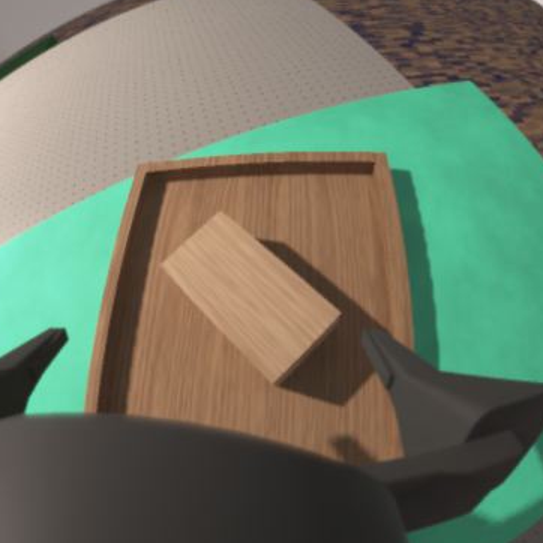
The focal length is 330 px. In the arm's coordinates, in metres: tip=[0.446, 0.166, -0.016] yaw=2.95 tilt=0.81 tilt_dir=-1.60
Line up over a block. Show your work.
Block: pixel (251, 296)
Going straight down, the gripper lands at: (245, 365)
Offset right in the picture ~ 0.007 m
Offset up in the picture ~ 0.026 m
Picture right, in the arm's axes = (cos(yaw), sin(yaw)) = (cos(2.95), sin(2.95)) = (-0.982, 0.190)
Picture up, in the arm's axes = (-sin(yaw), cos(yaw)) = (-0.190, -0.982)
Move = offset right * picture right + offset up * picture up = 0.007 * (-0.982, 0.190) + 0.026 * (-0.190, -0.982) = (-0.012, -0.024) m
Target = tip + move = (0.446, 0.166) + (-0.012, -0.024) = (0.434, 0.142) m
Distance to move = sqrt((-0.012)**2 + (-0.024)**2) = 0.027 m
Lined up to begin with (within 0.02 m)? 0.027 >= 0.02, so no
